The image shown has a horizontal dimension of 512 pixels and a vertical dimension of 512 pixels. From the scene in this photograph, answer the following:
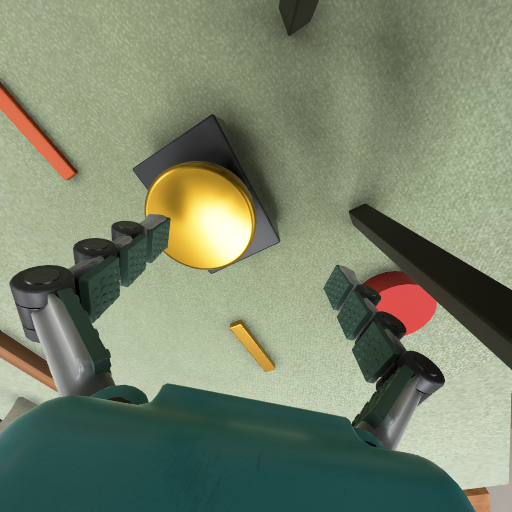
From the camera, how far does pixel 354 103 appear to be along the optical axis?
8.34 inches

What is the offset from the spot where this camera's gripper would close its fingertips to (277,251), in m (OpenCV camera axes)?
(0.032, -0.006, 0.142)

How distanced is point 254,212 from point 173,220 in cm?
6.5

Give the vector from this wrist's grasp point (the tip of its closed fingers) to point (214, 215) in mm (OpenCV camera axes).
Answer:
(-30, -31, 17)

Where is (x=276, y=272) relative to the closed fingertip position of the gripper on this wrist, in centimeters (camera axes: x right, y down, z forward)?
(3.2, 2.4, 15.8)

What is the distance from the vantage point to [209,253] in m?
0.18

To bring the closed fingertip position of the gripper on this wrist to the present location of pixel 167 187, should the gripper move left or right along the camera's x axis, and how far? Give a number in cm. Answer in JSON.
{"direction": "left", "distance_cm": 6.3}

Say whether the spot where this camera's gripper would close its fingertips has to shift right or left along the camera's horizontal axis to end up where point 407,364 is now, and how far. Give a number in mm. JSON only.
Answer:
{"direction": "right", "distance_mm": 63}

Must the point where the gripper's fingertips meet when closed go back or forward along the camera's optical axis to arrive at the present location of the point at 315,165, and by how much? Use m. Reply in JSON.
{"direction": "forward", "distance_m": 0.090}

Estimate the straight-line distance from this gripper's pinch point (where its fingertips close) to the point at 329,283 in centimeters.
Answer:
5.9

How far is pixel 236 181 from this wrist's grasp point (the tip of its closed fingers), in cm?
5.6

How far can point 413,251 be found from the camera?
15.8 cm

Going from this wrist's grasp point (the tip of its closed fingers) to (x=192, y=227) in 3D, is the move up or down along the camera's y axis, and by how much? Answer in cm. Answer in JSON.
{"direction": "up", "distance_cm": 2.3}

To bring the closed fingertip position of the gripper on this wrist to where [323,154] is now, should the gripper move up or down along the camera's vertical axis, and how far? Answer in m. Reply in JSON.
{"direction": "up", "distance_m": 0.111}

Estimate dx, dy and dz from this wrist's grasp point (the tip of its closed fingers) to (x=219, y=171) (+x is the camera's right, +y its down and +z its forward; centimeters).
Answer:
(-2.4, -6.0, 0.2)

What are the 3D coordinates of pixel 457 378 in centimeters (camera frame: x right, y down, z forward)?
(39.2, 23.8, 41.4)

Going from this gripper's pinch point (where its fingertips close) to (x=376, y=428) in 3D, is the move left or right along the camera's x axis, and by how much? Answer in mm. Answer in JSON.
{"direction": "right", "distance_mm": 39}

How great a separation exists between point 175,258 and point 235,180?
0.279 ft

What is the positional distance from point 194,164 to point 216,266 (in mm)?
84

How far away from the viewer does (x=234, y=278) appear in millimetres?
315
